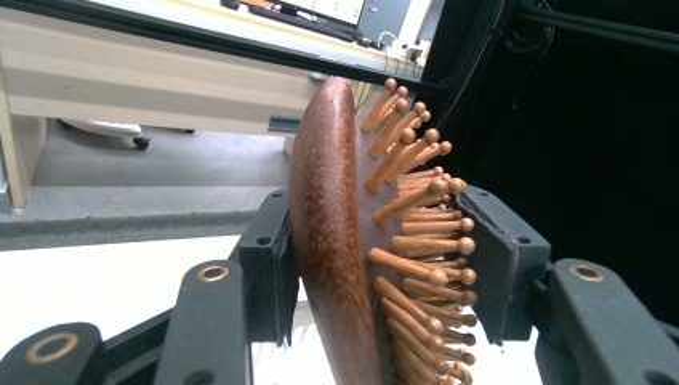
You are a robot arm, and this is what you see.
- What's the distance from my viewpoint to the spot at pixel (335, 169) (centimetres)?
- 7.9 centimetres
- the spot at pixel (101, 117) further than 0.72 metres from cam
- Yep
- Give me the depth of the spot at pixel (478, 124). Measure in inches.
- 52.6 inches
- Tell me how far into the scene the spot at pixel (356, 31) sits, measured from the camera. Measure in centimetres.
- 157.2 centimetres
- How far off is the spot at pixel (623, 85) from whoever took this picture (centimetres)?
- 100.2 centimetres
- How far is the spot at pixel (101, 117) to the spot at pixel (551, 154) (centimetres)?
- 151.4 centimetres
